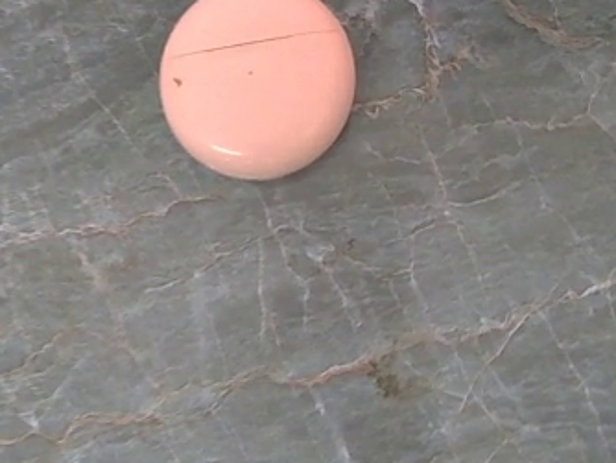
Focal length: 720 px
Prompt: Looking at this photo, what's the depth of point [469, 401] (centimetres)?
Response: 19.4 cm

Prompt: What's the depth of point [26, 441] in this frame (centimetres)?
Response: 19.9 cm

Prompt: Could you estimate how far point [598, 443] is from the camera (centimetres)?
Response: 19.2 cm

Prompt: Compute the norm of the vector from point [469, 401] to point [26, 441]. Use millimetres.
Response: 125 mm

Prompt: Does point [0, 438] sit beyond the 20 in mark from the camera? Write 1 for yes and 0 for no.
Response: 0

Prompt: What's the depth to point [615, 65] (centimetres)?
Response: 19.4 cm

